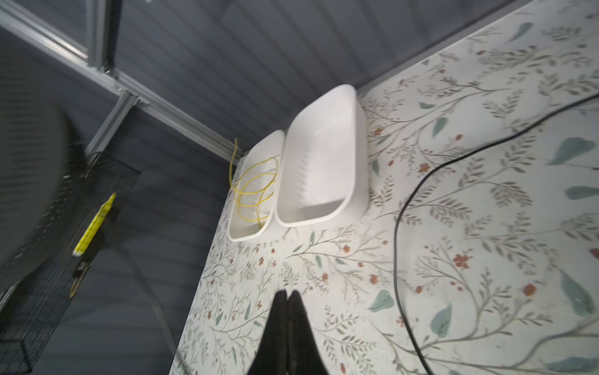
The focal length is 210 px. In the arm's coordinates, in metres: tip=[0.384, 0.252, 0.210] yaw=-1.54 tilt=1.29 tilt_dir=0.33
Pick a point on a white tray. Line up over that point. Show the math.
White tray: at (323, 182)
Going straight down, the gripper lands at: (435, 337)
Gap right in the picture ≈ -0.097 m
Gap up in the picture ≈ 0.238 m
Picture right, in the arm's axes = (cos(yaw), sin(yaw)) = (cos(-1.54), sin(-1.54)) = (0.031, -1.000)
Picture up, in the arm's axes = (-sin(yaw), cos(yaw)) = (1.000, 0.031)
Move = gap right × picture right + gap up × picture up = -0.097 × (0.031, -1.000) + 0.238 × (1.000, 0.031) = (0.235, 0.104) m
New position = tip + move = (0.384, 0.252) + (0.235, 0.104) = (0.619, 0.356) m
Distance to move = √(0.235² + 0.104²) = 0.257 m
Lined up before moving (within 0.02 m)? 0.257 ≥ 0.02, so no
